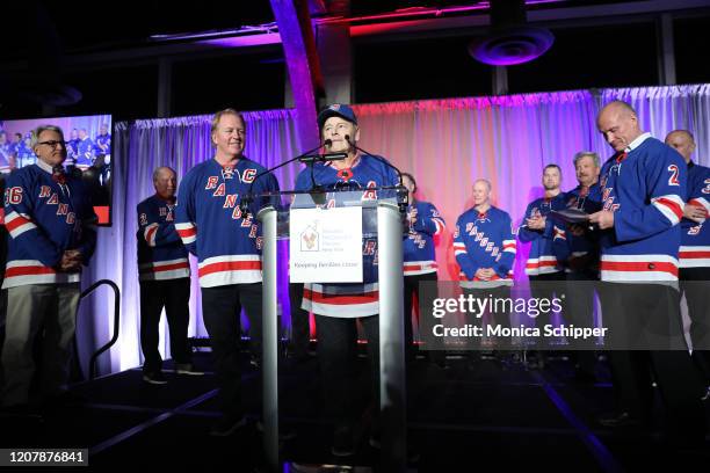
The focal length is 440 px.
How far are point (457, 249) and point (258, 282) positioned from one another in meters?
2.82

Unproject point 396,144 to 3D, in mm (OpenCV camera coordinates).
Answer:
(565, -1266, 6082)

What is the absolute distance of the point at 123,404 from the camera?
325cm

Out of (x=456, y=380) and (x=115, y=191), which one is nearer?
(x=456, y=380)

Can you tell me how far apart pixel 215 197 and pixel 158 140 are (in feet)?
15.4

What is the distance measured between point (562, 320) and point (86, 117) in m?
6.16

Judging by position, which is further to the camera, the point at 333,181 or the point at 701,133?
the point at 701,133

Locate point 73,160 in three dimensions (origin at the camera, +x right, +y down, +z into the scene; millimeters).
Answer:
(-3499, -945, 5512)

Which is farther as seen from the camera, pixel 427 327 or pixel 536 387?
pixel 427 327

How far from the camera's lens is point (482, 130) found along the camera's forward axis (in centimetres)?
594

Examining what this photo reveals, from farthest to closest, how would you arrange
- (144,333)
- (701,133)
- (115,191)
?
(115,191) > (701,133) > (144,333)

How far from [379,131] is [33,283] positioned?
14.4 feet

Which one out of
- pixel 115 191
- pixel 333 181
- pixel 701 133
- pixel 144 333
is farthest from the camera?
pixel 115 191

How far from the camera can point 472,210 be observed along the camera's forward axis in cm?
488

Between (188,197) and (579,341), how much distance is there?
3942 mm

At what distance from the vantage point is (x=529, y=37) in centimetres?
444

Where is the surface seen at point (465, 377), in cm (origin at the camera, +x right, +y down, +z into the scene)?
(101, 129, 405)

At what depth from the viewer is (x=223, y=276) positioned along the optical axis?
8.43 ft

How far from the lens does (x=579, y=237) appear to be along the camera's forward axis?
12.0ft

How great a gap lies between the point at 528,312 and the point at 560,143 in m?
2.27

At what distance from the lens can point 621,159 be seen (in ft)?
8.27

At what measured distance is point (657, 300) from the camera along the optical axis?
2.33 metres

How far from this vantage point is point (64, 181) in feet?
10.8
